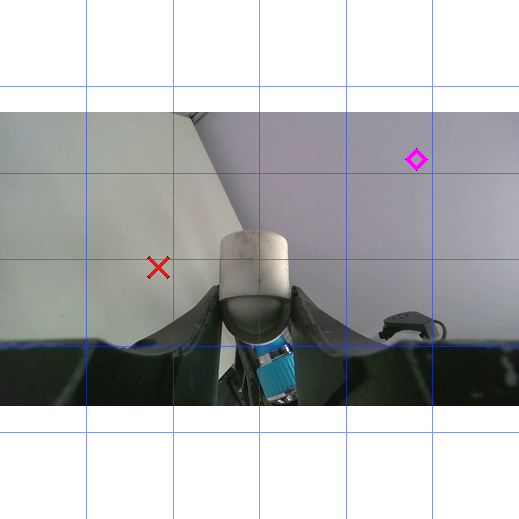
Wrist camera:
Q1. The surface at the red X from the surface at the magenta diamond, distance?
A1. 68.7 cm

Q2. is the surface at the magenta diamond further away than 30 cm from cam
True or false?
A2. True

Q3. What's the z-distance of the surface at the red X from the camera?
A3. 55.5 cm

